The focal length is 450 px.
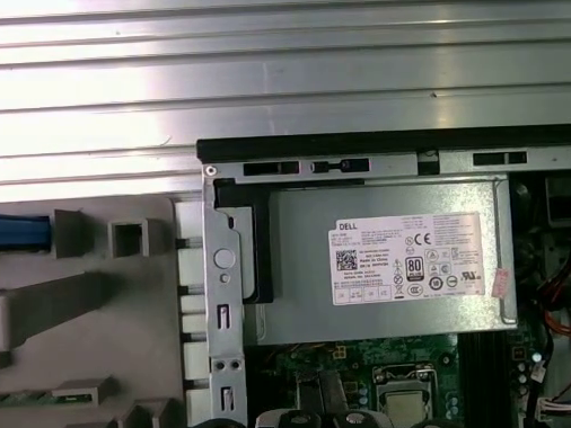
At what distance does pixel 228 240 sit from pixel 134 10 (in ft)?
0.92

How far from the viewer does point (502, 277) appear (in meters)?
0.22

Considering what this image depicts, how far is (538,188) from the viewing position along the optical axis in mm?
233

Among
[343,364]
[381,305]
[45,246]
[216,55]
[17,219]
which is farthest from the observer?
[216,55]

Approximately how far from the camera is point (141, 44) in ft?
1.26

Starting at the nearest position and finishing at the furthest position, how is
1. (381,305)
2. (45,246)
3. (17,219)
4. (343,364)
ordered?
1. (381,305)
2. (17,219)
3. (45,246)
4. (343,364)

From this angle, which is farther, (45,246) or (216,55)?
(216,55)

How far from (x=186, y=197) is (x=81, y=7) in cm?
18.9

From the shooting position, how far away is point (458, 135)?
21.3 centimetres

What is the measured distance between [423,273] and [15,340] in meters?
0.22

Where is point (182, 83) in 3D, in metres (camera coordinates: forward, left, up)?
(0.384, 0.089, 0.112)

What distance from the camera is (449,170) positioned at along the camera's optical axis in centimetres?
21.4

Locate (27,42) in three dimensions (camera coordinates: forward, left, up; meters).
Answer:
(0.384, 0.222, 0.148)

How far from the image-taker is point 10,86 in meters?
0.38

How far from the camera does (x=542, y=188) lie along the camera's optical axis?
22.9cm

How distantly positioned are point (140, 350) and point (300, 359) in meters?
0.13

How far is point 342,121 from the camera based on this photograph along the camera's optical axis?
15.13 inches

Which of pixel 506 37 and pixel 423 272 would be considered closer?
pixel 423 272

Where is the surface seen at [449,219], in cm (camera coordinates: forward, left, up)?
(22.3, -8.3, -0.3)

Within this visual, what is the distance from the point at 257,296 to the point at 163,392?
0.694 ft

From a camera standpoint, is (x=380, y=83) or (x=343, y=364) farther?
(x=380, y=83)

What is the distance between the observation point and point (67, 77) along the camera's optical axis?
38.3 cm

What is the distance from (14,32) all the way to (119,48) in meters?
0.09
